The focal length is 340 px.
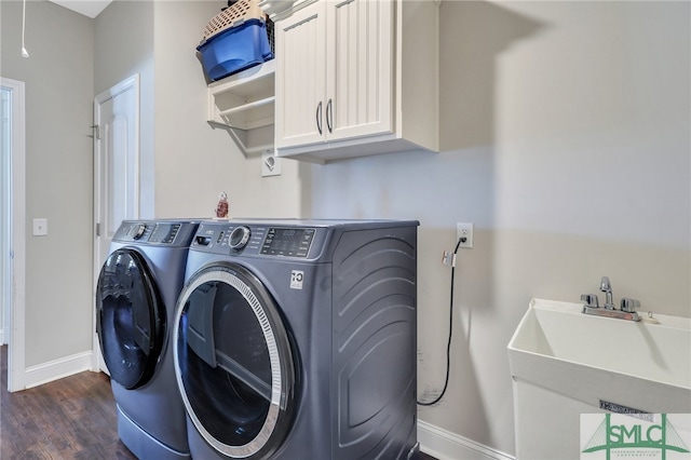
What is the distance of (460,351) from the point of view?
1564 mm

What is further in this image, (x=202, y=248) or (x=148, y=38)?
(x=148, y=38)

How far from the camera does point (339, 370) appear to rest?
3.44ft

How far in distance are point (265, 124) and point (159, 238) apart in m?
1.18

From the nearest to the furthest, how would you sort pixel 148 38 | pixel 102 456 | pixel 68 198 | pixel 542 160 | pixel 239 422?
pixel 239 422 → pixel 542 160 → pixel 102 456 → pixel 148 38 → pixel 68 198

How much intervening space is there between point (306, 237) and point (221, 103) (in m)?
1.69

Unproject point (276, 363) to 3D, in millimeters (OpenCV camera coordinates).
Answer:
(-200, 389, 1001)

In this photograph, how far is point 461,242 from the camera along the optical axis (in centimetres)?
154

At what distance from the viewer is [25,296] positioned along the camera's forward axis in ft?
7.49

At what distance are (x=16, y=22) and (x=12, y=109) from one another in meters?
0.58

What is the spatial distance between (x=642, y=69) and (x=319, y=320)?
137 cm

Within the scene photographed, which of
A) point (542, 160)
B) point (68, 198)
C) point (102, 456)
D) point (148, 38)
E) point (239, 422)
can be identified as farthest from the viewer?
point (68, 198)

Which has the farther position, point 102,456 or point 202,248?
point 102,456

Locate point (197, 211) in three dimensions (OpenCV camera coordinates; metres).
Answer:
(-0.98, -0.12, 2.26)

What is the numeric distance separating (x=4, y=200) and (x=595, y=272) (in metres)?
3.94

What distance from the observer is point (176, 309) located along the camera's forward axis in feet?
4.29

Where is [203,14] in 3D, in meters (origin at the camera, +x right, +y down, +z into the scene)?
(-0.94, -1.43, 2.28)

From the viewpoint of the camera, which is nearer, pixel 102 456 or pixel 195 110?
pixel 102 456

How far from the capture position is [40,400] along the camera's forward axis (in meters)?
2.13

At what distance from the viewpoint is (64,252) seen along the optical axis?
246 cm

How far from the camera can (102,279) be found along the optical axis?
166 cm

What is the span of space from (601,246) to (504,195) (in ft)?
1.27

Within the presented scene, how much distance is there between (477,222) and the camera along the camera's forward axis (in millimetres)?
1506
